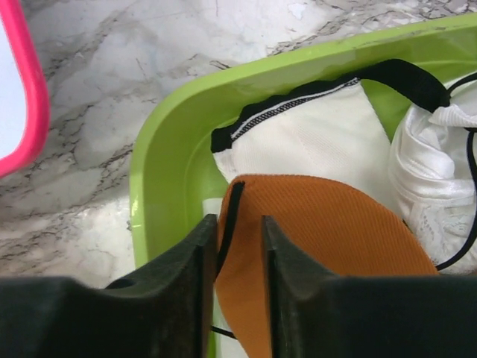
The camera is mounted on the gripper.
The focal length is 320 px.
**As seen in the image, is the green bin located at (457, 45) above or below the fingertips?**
above

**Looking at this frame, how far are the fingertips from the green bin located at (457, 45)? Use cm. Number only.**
19

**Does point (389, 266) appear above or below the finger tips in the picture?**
below

